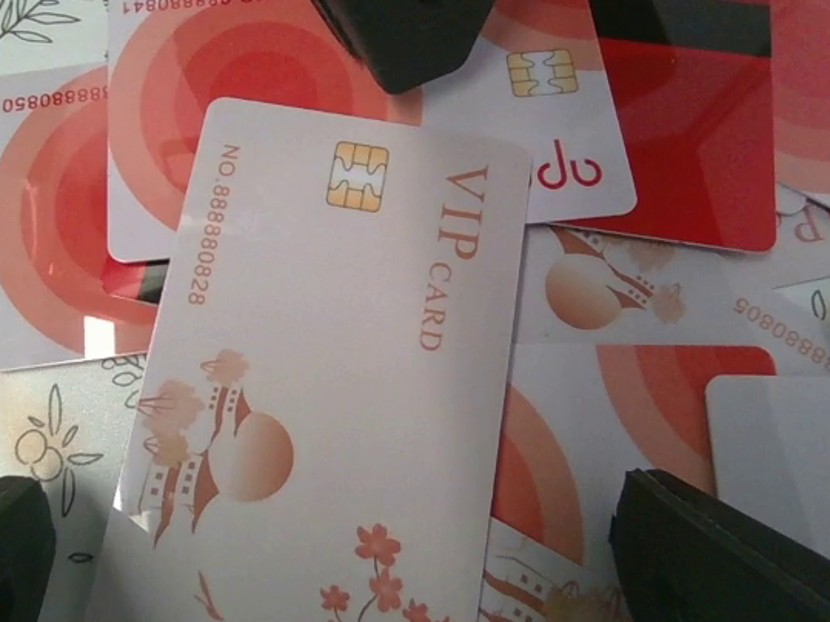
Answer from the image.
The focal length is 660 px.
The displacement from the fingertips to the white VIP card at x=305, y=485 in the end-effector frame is 0.5 centimetres to the left, 0.3 centimetres up and 0.2 centimetres forward.
